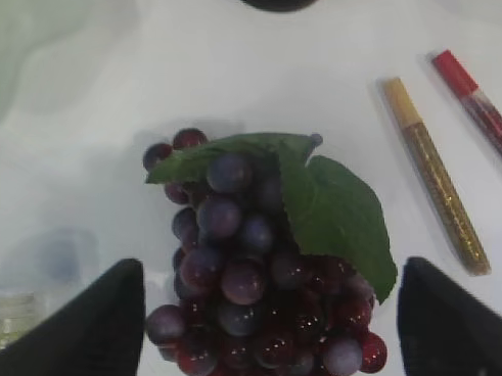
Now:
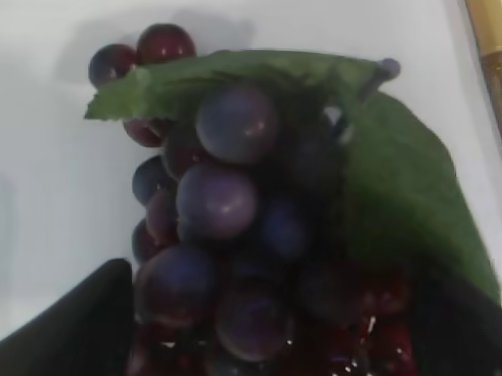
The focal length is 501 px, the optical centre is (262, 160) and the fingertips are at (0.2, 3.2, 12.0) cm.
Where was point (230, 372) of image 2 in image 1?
[233, 319]
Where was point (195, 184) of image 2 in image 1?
[208, 206]
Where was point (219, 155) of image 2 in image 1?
[219, 190]
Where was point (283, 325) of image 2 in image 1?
[260, 283]
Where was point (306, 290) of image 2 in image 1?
[275, 269]
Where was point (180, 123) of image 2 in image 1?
[199, 181]
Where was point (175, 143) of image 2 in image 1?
[198, 188]
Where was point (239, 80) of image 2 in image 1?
[230, 152]
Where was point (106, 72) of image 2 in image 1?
[154, 160]
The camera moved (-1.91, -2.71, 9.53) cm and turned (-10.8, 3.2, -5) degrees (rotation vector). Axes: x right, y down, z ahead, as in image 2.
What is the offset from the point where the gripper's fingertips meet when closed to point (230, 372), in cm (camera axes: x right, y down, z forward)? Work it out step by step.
Same point in image 1: (233, 319)
Lens distortion: small
With the camera's turn undone = (233, 319) rotated by (10.8, -3.2, 5) degrees = (197, 216)
Parallax in y = 216 - 372 = -156 px
Pixels from centre = 216 - 160 = 56 px
Depth = (focal length · move down - pixels from centre · move ahead) / parallax = (501 · (-2.71) - 56 · 9.53) / (-156) = (-1357.71 - 533.68) / (-156) = -1891.39 / (-156) = 12.1 cm
Right of the camera = (x - centre x) · depth / focal length = (230 - 262) · 12.1 / 501 = -0.8 cm
Down from the camera = (y - centre y) · depth / focal length = (372 - 160) · 12.1 / 501 = 5.1 cm
From the fingertips = (right, down, depth) - fingertips = (-0.8, 5.1, 12.1) - (0.2, 3.2, 12.0) = (-1.0, 1.9, 0.1) cm
Between the fingers? no
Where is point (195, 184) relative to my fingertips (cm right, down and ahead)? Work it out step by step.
Same point in image 1: (208, 206)
Lens distortion: small
With the camera's turn undone = (208, 206) rotated by (10.8, -3.2, 5) degrees = (180, 105)
Parallax in y = 105 - 184 = -79 px
Pixels from centre = 105 - 160 = -55 px
Depth = (focal length · move down - pixels from centre · move ahead) / parallax = (501 · (-2.71) - (-55) · 9.53) / (-79) = (-1357.71 - (-524.15)) / (-79) = -833.56 / (-79) = 10.6 cm
Right of the camera = (x - centre x) · depth / focal length = (195 - 262) · 10.6 / 501 = -1.4 cm
Down from the camera = (y - centre y) · depth / focal length = (184 - 160) · 10.6 / 501 = 0.5 cm
From the fingertips = (right, down, depth) - fingertips = (-1.4, 0.5, 10.6) - (0.2, 3.2, 12.0) = (-1.6, -2.7, -1.4) cm
Between the fingers? no
